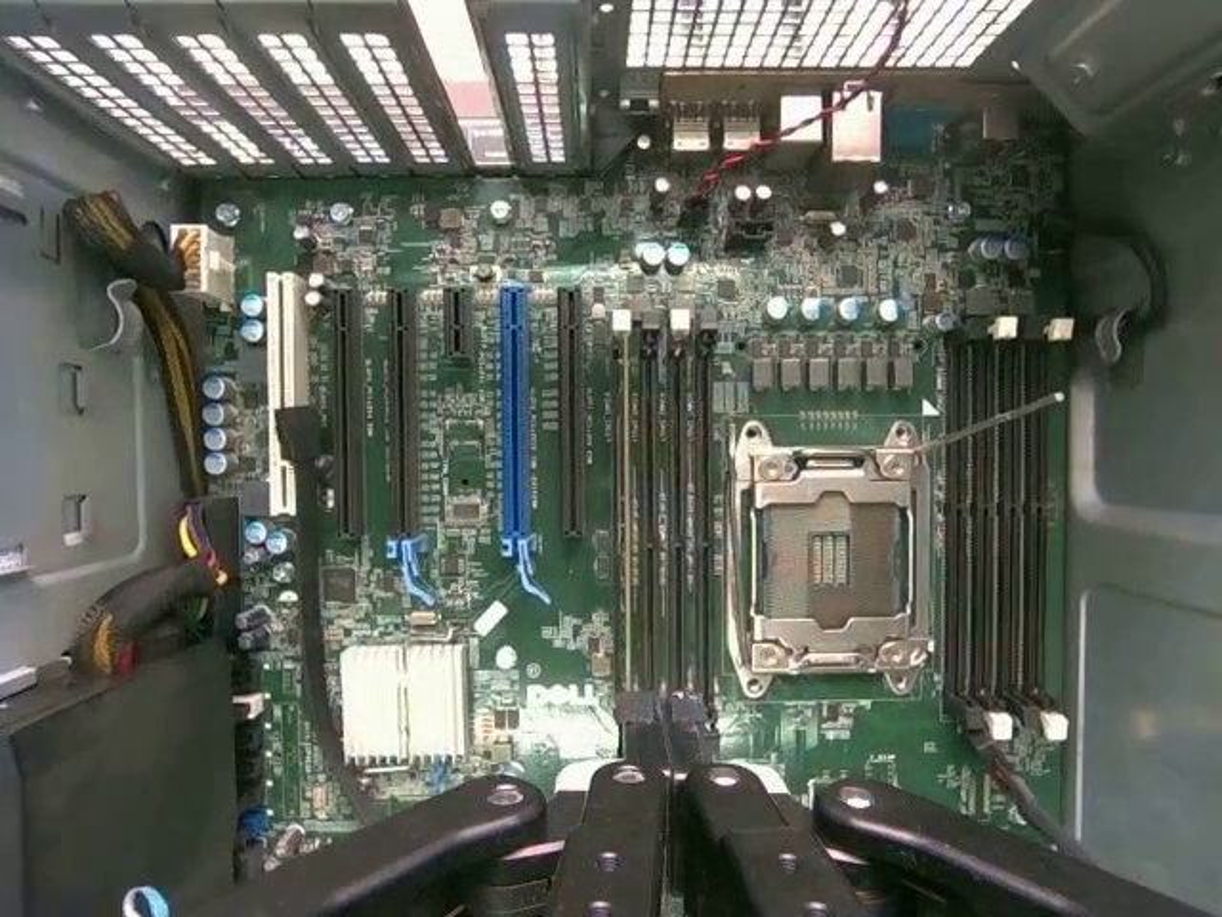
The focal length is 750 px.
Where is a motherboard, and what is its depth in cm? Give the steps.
Pixel: (634, 411)
Edge pixels: (240, 500), (1065, 471)
Apparent size = √((1065 - 240)² + (500 - 471)²) = 826 px
Real size ≈ 30.9 cm
Distance from the camera = focal length × real size / apparent size = 750 × 30.9 / 826 = 28.1 cm
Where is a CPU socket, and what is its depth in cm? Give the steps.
Pixel: (829, 530)
Edge pixels: (828, 447), (828, 673)
Apparent size = 673 - 447 = 226 px
Real size ≈ 8.4 cm
Distance from the camera = focal length × real size / apparent size = 750 × 8.4 / 226 = 27.9 cm
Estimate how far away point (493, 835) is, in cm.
9.3
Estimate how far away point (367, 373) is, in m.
0.28
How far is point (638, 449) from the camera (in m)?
0.28
